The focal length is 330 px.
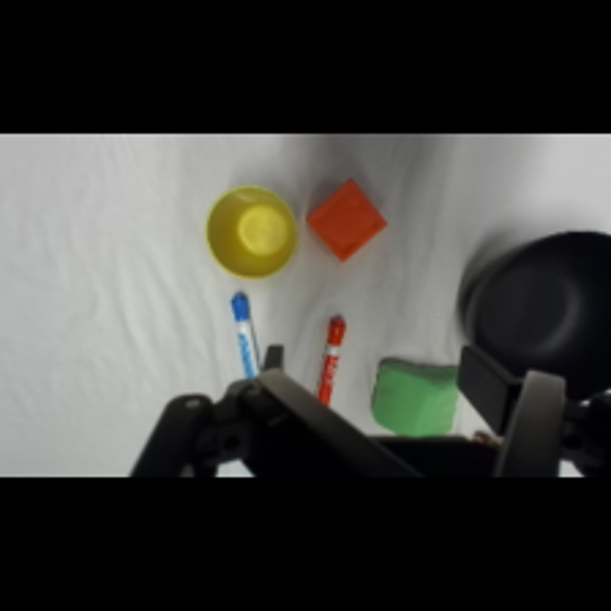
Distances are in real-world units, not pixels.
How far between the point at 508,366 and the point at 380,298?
17.2 cm

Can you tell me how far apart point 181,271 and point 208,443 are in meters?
0.308

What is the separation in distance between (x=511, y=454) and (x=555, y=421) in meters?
0.022

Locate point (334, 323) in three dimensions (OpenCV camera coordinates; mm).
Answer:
(31, 16, 378)

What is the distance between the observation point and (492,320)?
38.2 cm

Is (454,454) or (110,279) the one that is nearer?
(454,454)

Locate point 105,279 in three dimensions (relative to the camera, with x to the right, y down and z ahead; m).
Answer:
(-0.229, -0.034, 0.375)

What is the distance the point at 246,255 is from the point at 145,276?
121mm

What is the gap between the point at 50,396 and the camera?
0.411 m

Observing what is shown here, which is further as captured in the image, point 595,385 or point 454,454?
point 595,385

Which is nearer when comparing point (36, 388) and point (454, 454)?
point (454, 454)

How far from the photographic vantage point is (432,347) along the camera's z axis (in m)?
0.394

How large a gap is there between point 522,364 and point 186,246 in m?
0.411

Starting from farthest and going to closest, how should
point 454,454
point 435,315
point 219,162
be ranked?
point 435,315
point 219,162
point 454,454

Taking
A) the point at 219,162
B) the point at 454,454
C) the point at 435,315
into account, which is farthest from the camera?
the point at 435,315

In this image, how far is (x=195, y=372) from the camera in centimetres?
40.3

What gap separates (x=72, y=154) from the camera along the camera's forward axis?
13.46 inches

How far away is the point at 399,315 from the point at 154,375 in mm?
305

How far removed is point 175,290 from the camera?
1.240 ft

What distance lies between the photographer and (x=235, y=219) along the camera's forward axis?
0.348 meters

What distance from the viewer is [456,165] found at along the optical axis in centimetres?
34.5

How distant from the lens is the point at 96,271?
0.372m

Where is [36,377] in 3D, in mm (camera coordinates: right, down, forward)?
(-331, 84, 404)
